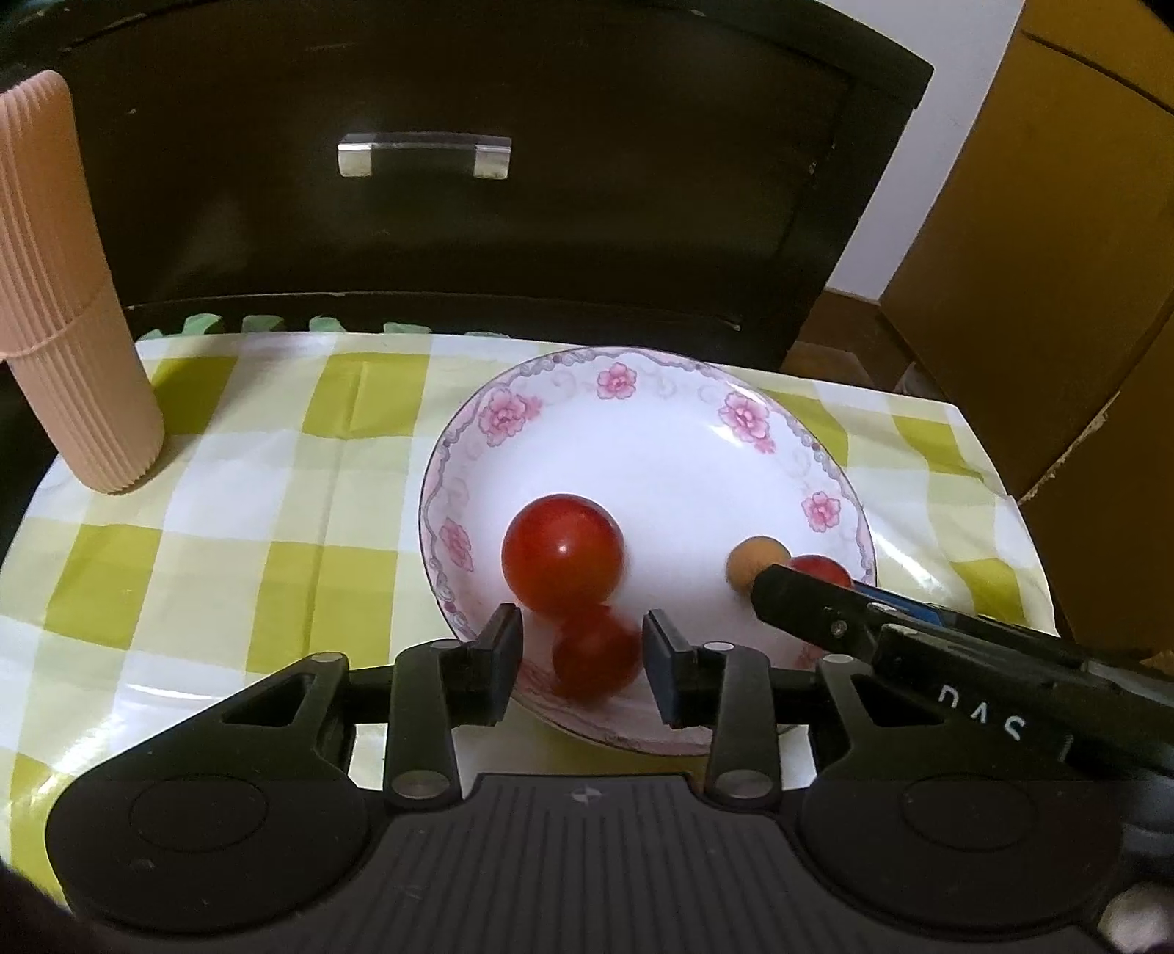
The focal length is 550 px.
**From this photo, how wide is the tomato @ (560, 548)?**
41 millimetres

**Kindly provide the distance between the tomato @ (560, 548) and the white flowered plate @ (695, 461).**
105 millimetres

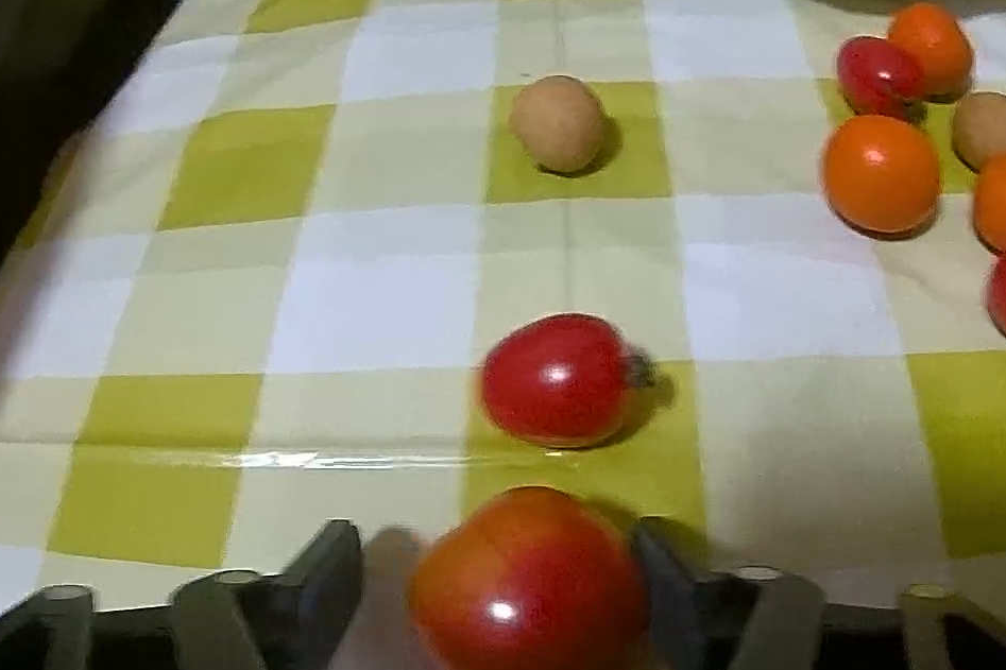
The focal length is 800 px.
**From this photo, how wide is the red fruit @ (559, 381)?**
33 millimetres

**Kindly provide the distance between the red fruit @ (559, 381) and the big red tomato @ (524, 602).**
58 millimetres

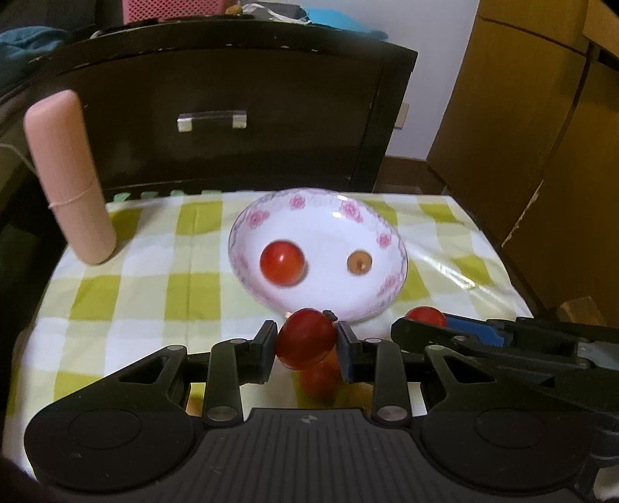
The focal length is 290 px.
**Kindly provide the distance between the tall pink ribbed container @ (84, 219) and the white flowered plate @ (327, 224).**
276 millimetres

